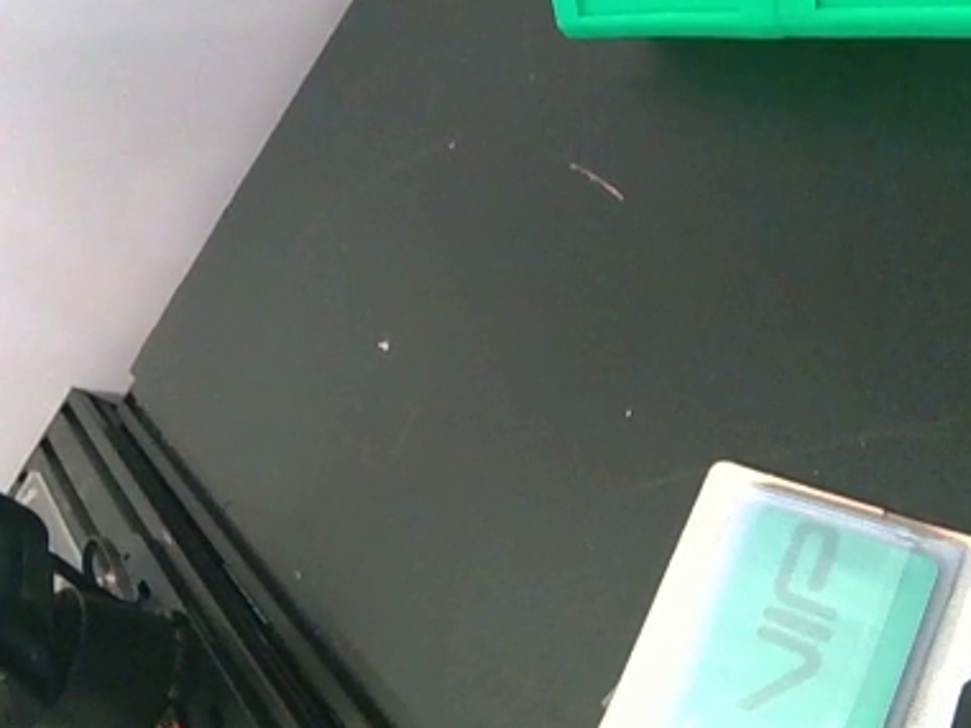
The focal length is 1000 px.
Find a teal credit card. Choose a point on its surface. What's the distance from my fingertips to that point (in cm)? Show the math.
Where the fingertips would meet: at (486, 713), depth ≈ 9.6 cm
Teal credit card: at (816, 624), depth ≈ 27.3 cm
Ahead = object depth - fingertip depth = 27.3 - 9.6 = 17.7 cm
Right of the fingertips ≈ 9.6 cm
Down from the fingertips ≈ 3.8 cm
Straight-line distance = sqrt(ahead^2 + right^2 + down^2) = sqrt(17.7^2 + 9.6^2 + 3.8^2) = 20.5 cm
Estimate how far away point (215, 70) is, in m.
0.698
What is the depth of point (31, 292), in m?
0.684
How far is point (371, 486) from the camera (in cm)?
44.6
